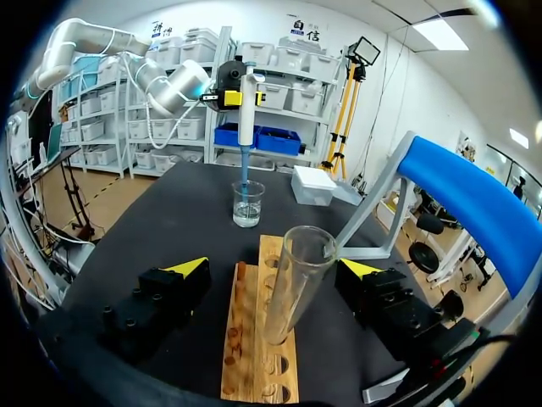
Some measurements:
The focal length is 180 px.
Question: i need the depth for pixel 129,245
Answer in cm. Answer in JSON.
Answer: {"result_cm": 25.2}

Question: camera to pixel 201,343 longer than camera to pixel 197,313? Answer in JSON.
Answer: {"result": false}

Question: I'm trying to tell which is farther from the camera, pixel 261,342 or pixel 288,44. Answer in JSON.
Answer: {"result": "pixel 288,44"}

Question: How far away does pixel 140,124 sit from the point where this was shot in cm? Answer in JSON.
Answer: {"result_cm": 147.7}

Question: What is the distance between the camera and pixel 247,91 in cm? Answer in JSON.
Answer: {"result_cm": 24.0}

